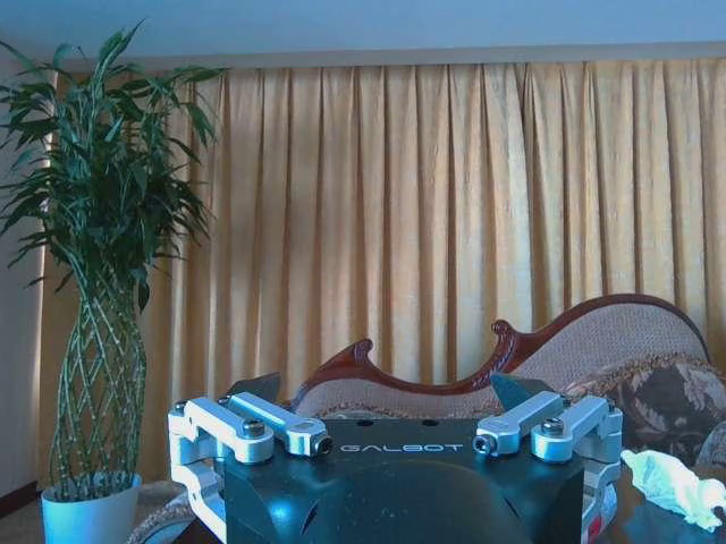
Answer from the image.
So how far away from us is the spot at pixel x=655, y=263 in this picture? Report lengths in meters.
2.32

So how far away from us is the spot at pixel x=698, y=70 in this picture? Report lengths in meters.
2.38

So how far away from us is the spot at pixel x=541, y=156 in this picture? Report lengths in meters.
2.38

